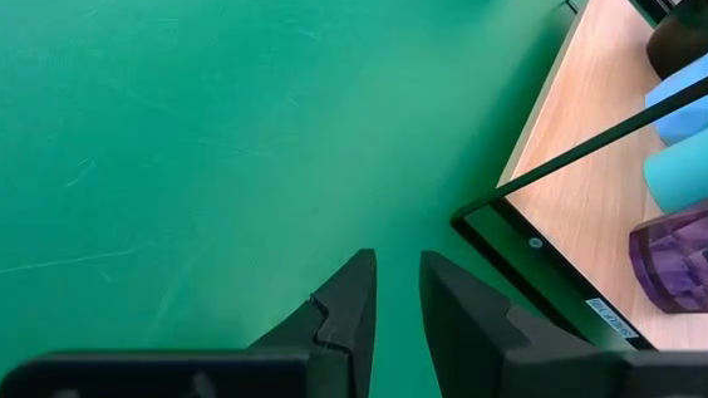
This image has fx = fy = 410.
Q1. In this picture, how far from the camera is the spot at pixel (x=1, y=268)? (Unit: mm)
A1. About 141 millimetres

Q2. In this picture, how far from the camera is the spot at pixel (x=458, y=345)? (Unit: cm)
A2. About 7.4 centimetres

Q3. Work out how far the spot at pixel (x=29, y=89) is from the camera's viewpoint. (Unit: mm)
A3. About 161 millimetres

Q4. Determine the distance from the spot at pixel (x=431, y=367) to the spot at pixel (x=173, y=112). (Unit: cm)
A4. About 16.8 centimetres

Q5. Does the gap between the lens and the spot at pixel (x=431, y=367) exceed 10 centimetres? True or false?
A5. True

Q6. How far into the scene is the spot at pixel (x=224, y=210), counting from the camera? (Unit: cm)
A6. About 17.6 centimetres

